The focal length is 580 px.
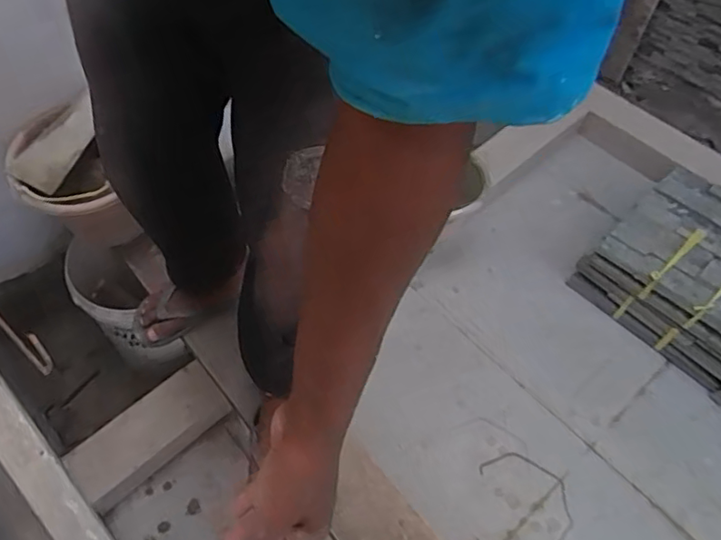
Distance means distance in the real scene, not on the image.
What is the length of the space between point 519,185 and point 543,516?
898 mm

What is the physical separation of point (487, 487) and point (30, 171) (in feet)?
3.575

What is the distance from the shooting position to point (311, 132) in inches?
18.03

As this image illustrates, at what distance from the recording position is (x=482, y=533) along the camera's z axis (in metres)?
1.223

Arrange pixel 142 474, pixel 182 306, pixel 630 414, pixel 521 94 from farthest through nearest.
pixel 630 414 > pixel 142 474 > pixel 182 306 > pixel 521 94

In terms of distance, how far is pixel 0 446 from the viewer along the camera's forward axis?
0.437 metres

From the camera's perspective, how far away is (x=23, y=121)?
0.949 m

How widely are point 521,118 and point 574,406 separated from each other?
49.29 inches

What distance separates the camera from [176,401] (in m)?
1.257

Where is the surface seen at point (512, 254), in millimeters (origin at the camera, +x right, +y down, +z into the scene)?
(390, -43, 1582)

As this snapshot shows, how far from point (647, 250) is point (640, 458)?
0.448 m

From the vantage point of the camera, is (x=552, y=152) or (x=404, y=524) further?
(x=552, y=152)

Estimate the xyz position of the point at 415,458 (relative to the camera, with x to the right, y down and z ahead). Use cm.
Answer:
(11.2, 41.0, 130.2)

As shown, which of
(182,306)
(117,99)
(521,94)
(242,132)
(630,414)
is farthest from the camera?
(630,414)

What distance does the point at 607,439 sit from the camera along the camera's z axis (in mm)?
1346

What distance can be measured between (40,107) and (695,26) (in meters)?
1.824

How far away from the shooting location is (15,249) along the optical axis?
1.094m

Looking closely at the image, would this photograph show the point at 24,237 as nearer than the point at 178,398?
Yes

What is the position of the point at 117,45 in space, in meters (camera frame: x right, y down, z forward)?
(-0.249, -0.230, 0.554)

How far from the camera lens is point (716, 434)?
1.343m

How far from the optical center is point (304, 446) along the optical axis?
36.6cm

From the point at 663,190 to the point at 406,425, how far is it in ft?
2.920
